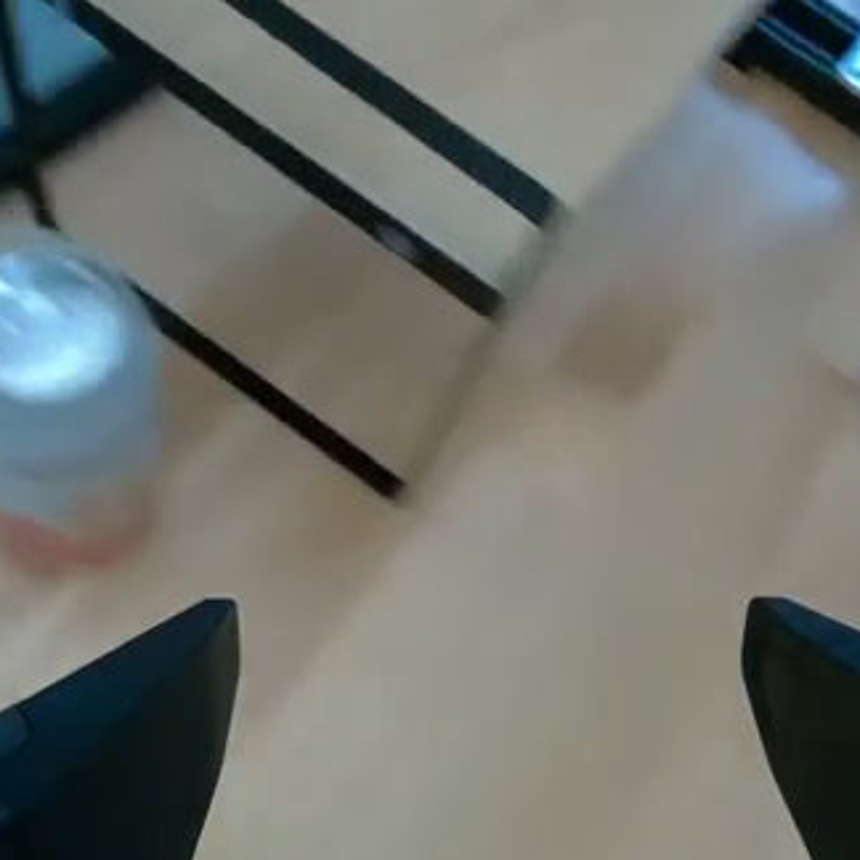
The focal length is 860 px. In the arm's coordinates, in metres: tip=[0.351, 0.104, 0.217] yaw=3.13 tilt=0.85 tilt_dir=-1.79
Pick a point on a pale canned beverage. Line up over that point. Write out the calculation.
Pale canned beverage: pixel (38, 346)
Going straight down, the gripper lands at: (287, 822)
Offset right in the picture ≈ -0.087 m
Offset up in the picture ≈ 0.105 m
Picture right, in the arm's axes = (cos(yaw), sin(yaw)) = (cos(3.13), sin(3.13)) = (-1.000, 0.012)
Picture up, in the arm's axes = (-sin(yaw), cos(yaw)) = (-0.012, -1.000)
Move = offset right × picture right + offset up × picture up = -0.087 × (-1.000, 0.012) + 0.105 × (-0.012, -1.000) = (0.086, -0.106) m
Goal = tip + move = (0.351, 0.104) + (0.086, -0.106) = (0.437, -0.002) m
Length of the move = √(0.086² + (-0.106)²) = 0.136 m
Lined up before the move (within 0.02 m)? 0.136 ≥ 0.02, so no
